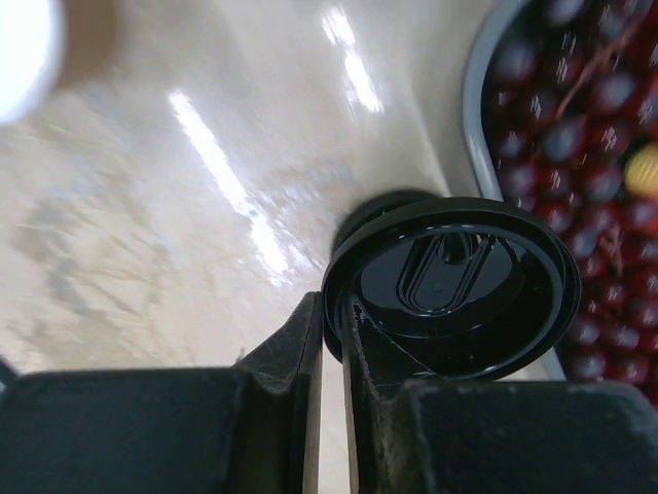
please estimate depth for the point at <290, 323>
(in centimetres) 11.0 centimetres
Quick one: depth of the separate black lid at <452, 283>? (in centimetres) 15.6 centimetres
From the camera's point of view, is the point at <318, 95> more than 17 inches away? no
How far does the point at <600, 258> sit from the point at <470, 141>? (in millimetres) 137 millimetres
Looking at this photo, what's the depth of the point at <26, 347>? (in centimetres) 29.8 centimetres
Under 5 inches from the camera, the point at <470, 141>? no
